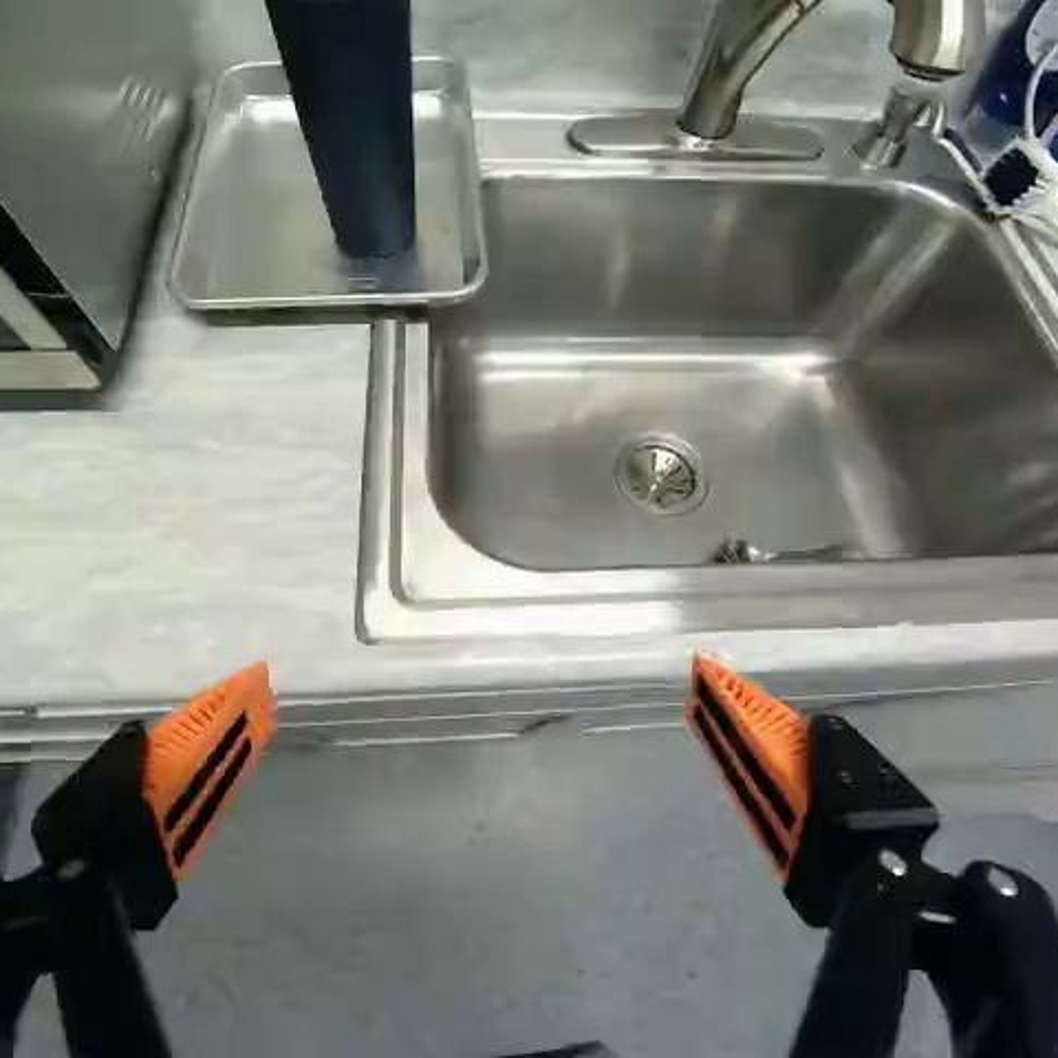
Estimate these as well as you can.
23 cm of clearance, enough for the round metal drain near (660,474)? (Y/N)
Y
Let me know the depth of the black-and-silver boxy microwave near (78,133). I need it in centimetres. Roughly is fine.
Looking through the camera, the black-and-silver boxy microwave near (78,133) is about 32 cm away.
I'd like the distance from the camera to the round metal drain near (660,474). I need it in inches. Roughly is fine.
In camera coordinates, the round metal drain near (660,474) has a depth of 23 in.
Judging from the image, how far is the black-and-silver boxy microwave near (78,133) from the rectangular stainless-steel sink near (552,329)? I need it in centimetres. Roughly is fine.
The rectangular stainless-steel sink near (552,329) lies at a distance from the black-and-silver boxy microwave near (78,133) of about 47 cm.
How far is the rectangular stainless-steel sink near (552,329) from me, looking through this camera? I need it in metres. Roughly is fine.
The rectangular stainless-steel sink near (552,329) lies at roughly 0.64 m from the camera.
